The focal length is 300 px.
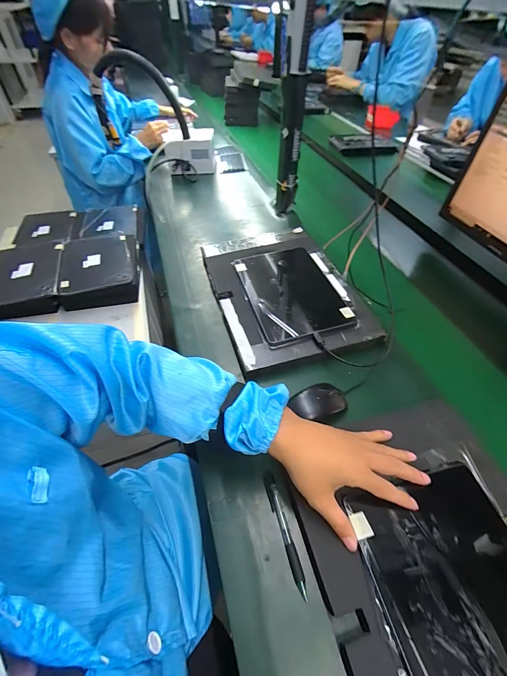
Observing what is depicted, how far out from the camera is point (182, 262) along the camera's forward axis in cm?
72.6

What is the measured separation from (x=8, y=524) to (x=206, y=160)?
1.055 m

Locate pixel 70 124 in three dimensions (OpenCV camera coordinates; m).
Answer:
(-0.572, -0.662, 0.985)

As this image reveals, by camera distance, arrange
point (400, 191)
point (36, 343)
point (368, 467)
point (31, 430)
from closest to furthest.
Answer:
point (31, 430)
point (36, 343)
point (368, 467)
point (400, 191)

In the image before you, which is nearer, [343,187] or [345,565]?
[345,565]

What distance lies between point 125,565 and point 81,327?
26.6cm

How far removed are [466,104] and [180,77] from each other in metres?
1.419

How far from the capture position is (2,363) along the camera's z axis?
248 mm

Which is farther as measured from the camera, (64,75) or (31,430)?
(64,75)

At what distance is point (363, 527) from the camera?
1.077ft

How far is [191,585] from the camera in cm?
44.5

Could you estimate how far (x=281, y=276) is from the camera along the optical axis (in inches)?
41.74

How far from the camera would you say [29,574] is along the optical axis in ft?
0.766

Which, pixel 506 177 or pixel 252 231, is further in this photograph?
pixel 252 231

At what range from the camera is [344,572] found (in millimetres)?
312

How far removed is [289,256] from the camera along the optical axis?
0.981m

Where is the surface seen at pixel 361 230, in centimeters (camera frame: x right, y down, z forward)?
(21.2, -20.7, 59.6)

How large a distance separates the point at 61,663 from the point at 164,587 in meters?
0.176

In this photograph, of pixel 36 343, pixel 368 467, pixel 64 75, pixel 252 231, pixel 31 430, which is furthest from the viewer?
pixel 64 75

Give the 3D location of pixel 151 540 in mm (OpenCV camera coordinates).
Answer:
(-141, 282, 412)

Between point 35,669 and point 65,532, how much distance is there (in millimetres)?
84

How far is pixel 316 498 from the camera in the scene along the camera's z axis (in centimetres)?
32.4

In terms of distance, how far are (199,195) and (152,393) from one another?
0.795 m
